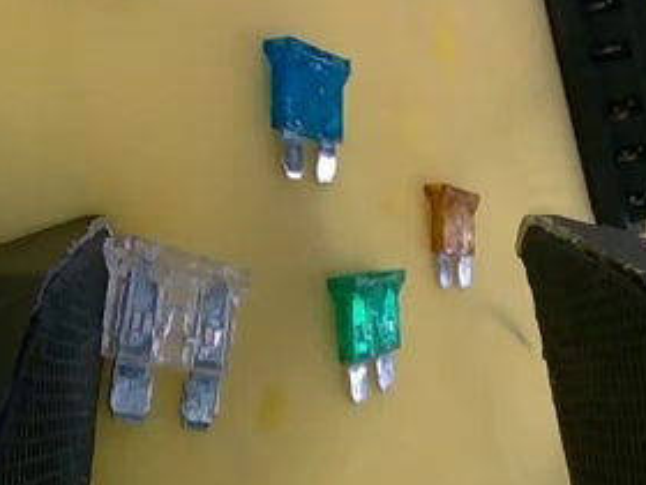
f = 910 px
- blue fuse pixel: <305, 93>
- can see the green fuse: Yes.
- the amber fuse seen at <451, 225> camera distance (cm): 18
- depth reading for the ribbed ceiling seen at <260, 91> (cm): Not in view.
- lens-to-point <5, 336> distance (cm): 6
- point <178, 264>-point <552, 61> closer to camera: point <178, 264>
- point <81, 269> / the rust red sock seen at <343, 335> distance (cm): No rust red sock in view.
